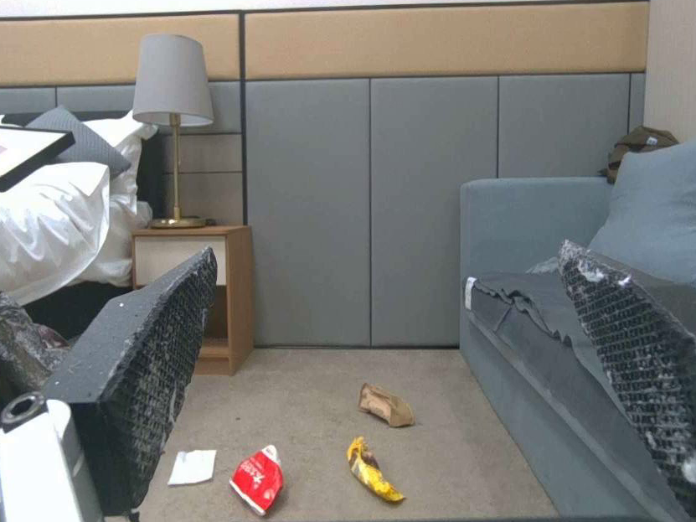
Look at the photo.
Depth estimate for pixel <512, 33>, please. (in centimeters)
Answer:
153.8 centimeters
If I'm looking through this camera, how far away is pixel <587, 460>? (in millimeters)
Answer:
673 millimeters
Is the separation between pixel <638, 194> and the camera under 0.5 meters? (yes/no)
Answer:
no
